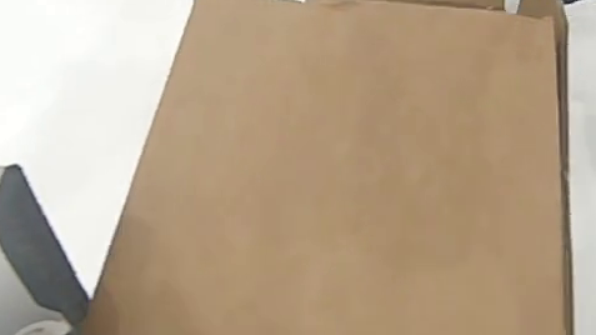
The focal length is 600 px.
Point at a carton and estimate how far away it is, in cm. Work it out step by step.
Position in the image: (366, 79)
Endpoints: (140, 155), (567, 203)
Apparent span = sqrt((567 - 140)**2 + (203 - 155)**2) = 430 px
Actual span ~ 8.1 cm
Distance = focal length * actual span / apparent span = 600 * 8.1 / 430 = 11.3 cm
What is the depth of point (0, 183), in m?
0.095
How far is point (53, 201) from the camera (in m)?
0.206
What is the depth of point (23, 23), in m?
0.250
